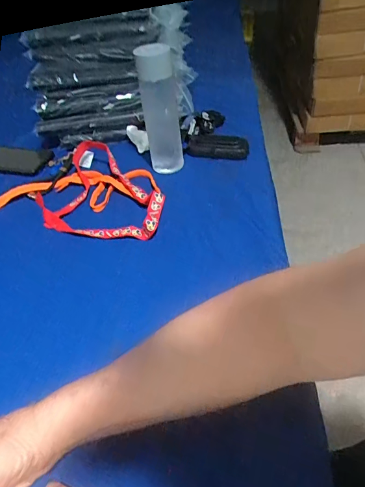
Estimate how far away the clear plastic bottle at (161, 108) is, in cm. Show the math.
Edge pixels: (150, 43), (172, 173)
Real span: about 21.3 cm
Span in pixels = sqrt((172 - 150)^2 + (173 - 43)^2) = 132 px
Focal length: about 380 px
Depth = focal length * real span / span in pixels = 380 * 21.3 / 132 = 61.3 cm
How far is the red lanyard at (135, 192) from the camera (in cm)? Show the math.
Edge pixels: (34, 198), (165, 198)
Real span: about 21.5 cm
Span in pixels = 165 - 34 = 131 px
Depth = focal length * real span / span in pixels = 380 * 21.5 / 131 = 62.4 cm
